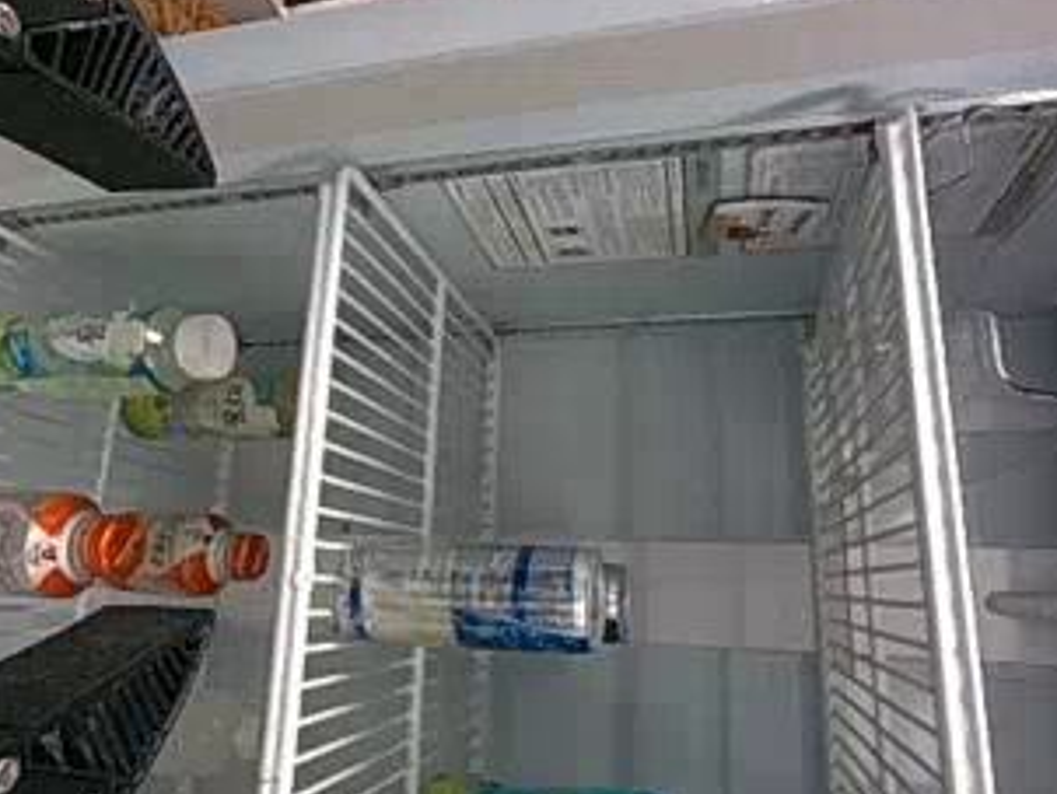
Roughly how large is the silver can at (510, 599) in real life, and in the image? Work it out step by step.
Real size ~ 13.5 cm
Edges: (341, 599), (603, 599)
Apparent size = 603 - 341 = 262 px
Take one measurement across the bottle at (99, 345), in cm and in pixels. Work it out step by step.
Real size ~ 5.2 cm
Edges: (98, 315), (101, 395)
Apparent size = sqrt((101 - 98)**2 + (395 - 315)**2) = 80 px
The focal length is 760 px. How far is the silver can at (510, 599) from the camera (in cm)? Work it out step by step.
Distance = focal length * real size / apparent size = 760 * 13.5 / 262 = 39.2 cm
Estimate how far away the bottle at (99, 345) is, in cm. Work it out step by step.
Distance = focal length * real size / apparent size = 760 * 5.2 / 80 = 49.4 cm
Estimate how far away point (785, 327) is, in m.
0.669
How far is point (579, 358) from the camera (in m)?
0.716
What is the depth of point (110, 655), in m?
0.143
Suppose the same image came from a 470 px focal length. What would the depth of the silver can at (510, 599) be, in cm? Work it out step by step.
Distance = focal length * real size / apparent size = 470 * 13.5 / 262 = 24.2 cm
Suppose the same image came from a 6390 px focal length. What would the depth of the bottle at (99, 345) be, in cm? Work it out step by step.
Distance = focal length * real size / apparent size = 6390 * 5.2 / 80 = 415.4 cm
